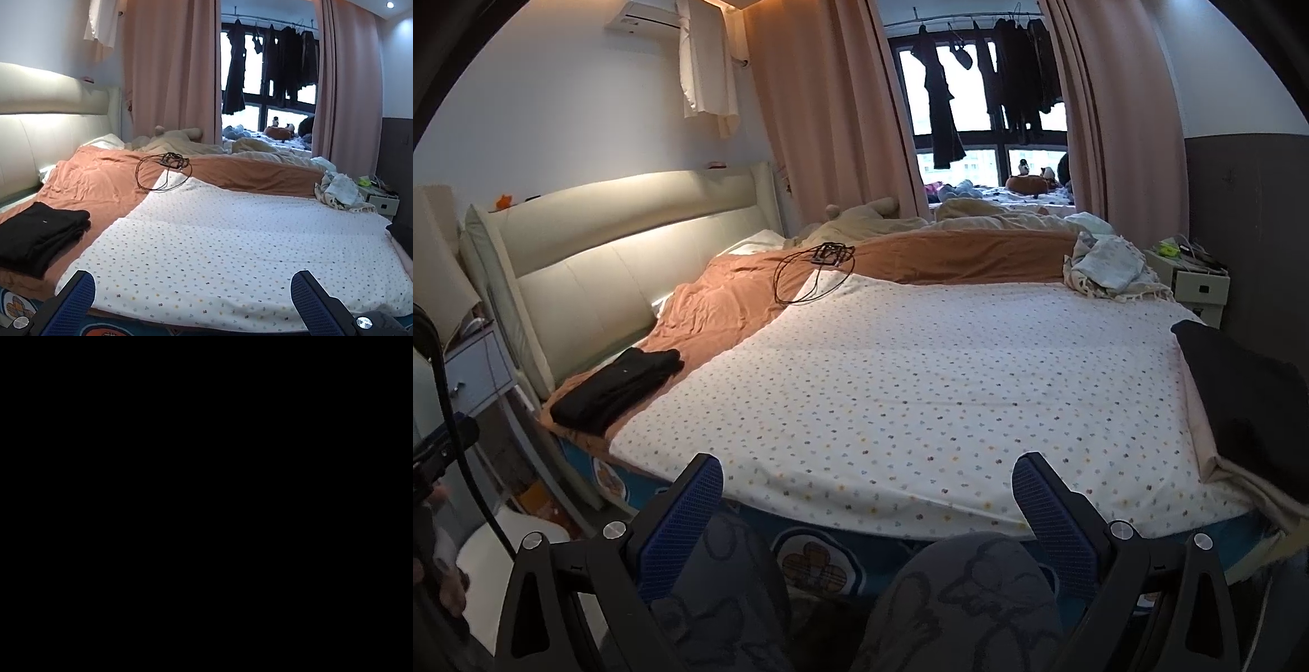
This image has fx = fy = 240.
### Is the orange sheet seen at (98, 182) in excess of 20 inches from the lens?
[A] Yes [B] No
[A] Yes

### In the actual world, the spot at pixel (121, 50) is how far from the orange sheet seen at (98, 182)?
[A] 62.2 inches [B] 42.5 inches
[A] 62.2 inches

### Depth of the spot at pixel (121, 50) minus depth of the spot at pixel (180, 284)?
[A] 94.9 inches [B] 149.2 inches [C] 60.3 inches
[C] 60.3 inches

